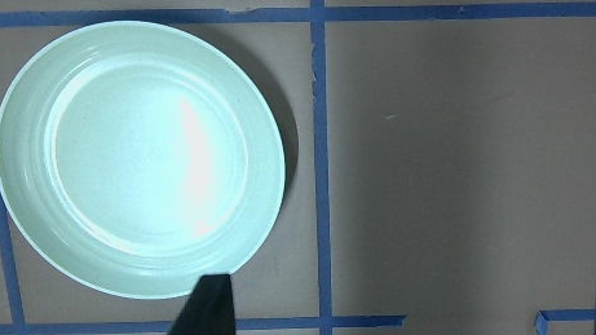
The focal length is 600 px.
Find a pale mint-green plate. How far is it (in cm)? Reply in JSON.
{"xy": [140, 158], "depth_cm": 43.9}
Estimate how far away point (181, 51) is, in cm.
41.4
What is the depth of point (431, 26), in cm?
42.7
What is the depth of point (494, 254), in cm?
46.9
